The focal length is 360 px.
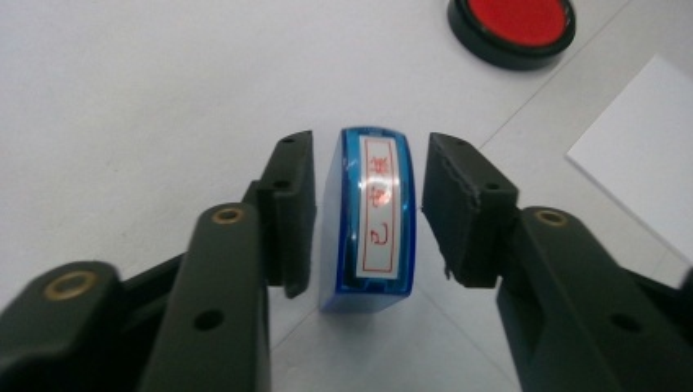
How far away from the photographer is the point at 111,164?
0.142 m

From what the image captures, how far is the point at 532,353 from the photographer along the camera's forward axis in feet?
0.221

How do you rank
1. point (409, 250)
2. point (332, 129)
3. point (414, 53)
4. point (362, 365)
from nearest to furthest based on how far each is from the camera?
point (409, 250) → point (362, 365) → point (332, 129) → point (414, 53)

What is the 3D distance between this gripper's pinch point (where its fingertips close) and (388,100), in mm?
77

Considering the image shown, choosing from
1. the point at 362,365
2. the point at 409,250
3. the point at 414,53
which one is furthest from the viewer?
the point at 414,53

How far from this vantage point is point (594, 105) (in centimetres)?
18.6

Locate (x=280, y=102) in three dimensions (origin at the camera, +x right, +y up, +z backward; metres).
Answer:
(-0.030, 0.043, -0.163)

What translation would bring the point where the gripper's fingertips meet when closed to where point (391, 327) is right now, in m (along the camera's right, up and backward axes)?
(0.012, -0.054, -0.025)

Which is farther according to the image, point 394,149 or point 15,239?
point 15,239

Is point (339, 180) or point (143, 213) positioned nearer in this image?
point (339, 180)

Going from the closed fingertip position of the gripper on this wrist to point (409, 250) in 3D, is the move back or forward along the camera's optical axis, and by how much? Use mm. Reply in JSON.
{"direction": "back", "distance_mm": 20}

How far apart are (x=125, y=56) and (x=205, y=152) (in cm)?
6.4

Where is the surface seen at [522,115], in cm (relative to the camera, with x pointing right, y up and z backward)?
(8.8, 4.1, -17.8)

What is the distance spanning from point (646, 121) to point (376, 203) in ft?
0.610

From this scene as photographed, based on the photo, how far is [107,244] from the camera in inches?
5.14

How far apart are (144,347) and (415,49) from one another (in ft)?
0.578

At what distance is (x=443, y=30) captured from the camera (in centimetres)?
19.4

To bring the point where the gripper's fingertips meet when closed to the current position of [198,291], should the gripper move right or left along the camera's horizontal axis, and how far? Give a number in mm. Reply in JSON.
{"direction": "left", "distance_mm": 29}

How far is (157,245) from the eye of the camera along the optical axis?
133mm

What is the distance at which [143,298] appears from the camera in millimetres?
69

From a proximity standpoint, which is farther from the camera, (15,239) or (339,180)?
(15,239)

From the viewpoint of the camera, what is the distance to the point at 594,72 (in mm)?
196

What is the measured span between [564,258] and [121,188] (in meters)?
0.149

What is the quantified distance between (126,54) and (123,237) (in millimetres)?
88

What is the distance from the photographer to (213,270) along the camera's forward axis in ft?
0.204

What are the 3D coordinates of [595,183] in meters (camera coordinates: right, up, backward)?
(0.119, 0.006, -0.168)
